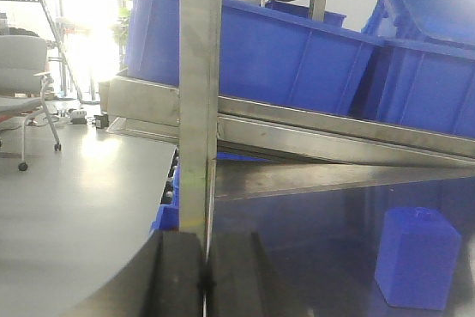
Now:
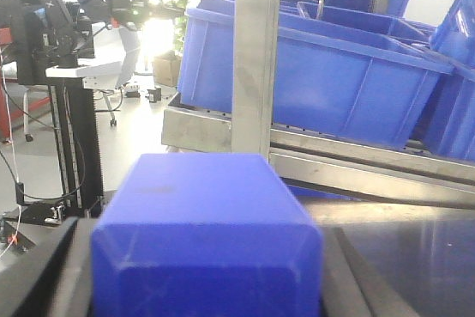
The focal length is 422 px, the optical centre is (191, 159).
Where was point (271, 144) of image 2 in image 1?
[219, 111]
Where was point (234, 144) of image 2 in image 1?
[182, 111]
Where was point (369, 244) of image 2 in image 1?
[318, 191]
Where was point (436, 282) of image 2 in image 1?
[384, 213]
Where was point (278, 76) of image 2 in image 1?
[223, 47]
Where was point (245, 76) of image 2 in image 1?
[192, 35]
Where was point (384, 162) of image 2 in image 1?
[327, 128]
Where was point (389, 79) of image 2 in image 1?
[327, 51]
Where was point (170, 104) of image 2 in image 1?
[116, 75]
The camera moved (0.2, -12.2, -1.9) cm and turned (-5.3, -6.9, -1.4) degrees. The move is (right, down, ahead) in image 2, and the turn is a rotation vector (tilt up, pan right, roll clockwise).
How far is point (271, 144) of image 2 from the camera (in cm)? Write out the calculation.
Match in image 1: (219, 111)
Lens distortion: small
Without the rotation = (219, 111) rotated by (5.3, 6.9, 1.4) degrees = (273, 71)
Shift in y = 71 - 144 = -73 px
Pixels from centre = 71 - 159 = -88 px
Depth = (focal length * move down - pixels from centre * move ahead) / shift = (422 * (-12.2) - (-88) * (-1.9)) / (-73) = (-5148.4 - 167.2) / (-73) = -5315.6 / (-73) = 72.8 cm
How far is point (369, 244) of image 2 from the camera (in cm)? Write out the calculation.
Match in image 1: (318, 191)
Lens distortion: small
Without the rotation = (318, 191) rotated by (5.3, 6.9, 1.4) degrees = (375, 156)
Shift in y = 156 - 244 = -88 px
Pixels from centre = 156 - 159 = -3 px
Depth = (focal length * move down - pixels from centre * move ahead) / shift = (422 * (-12.2) - (-3) * (-1.9)) / (-88) = (-5148.4 - 5.7) / (-88) = -5154.1 / (-88) = 58.6 cm
